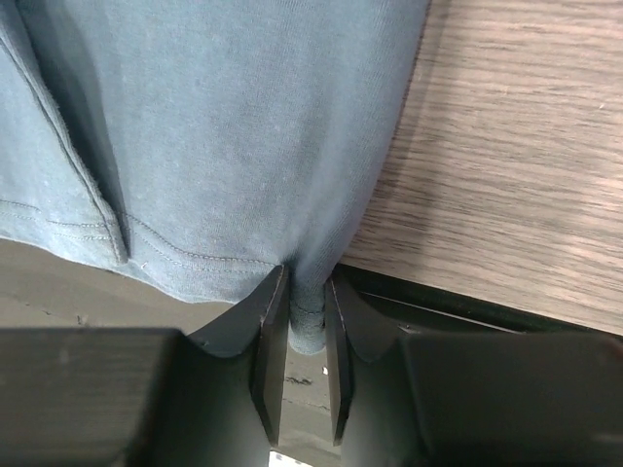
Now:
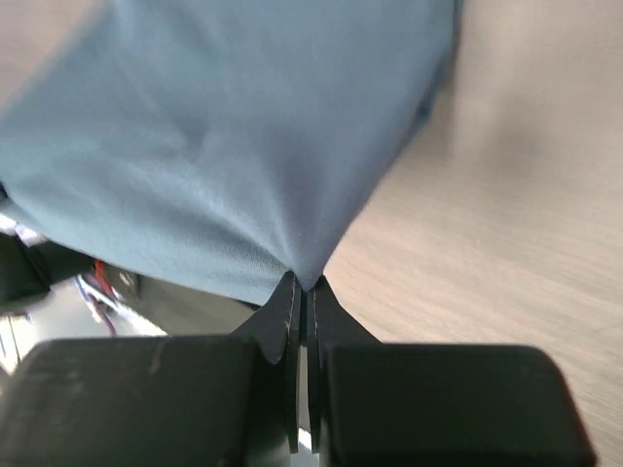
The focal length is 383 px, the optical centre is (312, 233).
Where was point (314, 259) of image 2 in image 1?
moved
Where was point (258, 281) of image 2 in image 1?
moved
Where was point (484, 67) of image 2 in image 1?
out of view
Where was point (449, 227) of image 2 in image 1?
out of view
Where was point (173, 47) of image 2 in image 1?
out of view
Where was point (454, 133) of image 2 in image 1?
out of view
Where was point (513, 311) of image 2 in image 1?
out of view
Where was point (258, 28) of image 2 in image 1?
out of view
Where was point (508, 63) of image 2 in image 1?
out of view
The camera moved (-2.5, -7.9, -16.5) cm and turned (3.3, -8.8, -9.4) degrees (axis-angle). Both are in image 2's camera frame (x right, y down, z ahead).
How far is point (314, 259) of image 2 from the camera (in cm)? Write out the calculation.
In image 1: it moved, so can't triangulate
Depth ~ 13.6 cm
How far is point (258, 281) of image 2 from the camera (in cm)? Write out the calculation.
In image 1: it moved, so can't triangulate
Depth ~ 15.2 cm
